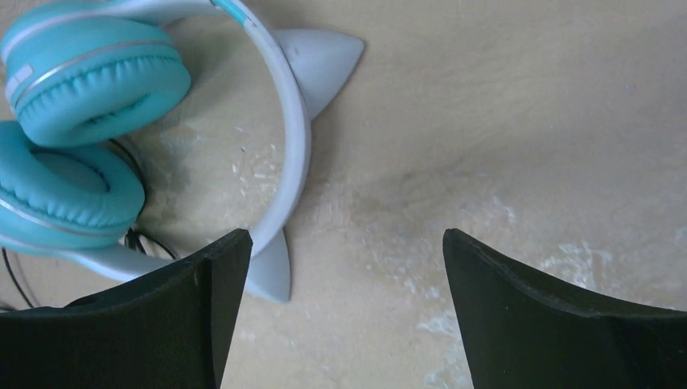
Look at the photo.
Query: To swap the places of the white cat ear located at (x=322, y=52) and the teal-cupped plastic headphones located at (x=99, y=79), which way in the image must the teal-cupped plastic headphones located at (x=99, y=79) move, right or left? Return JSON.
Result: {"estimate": "right"}
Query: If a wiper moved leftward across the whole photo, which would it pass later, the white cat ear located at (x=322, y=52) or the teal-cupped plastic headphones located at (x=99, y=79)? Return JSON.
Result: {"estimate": "the teal-cupped plastic headphones"}
